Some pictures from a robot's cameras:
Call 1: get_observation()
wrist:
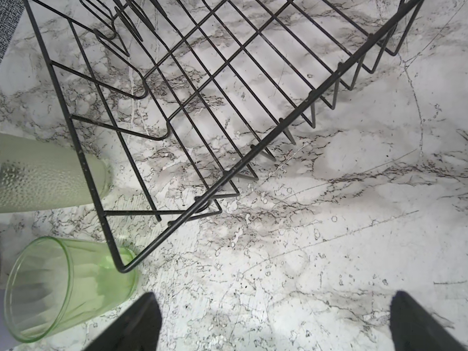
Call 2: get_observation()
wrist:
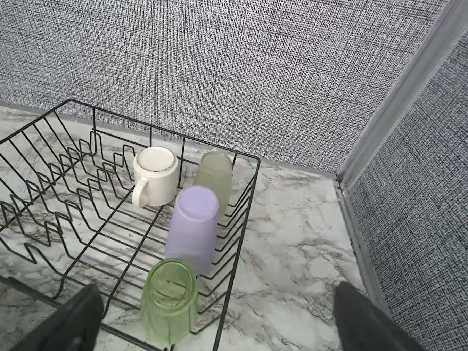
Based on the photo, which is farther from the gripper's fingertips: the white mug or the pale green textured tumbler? The white mug.
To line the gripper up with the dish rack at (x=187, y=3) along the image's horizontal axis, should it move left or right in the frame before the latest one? Left.
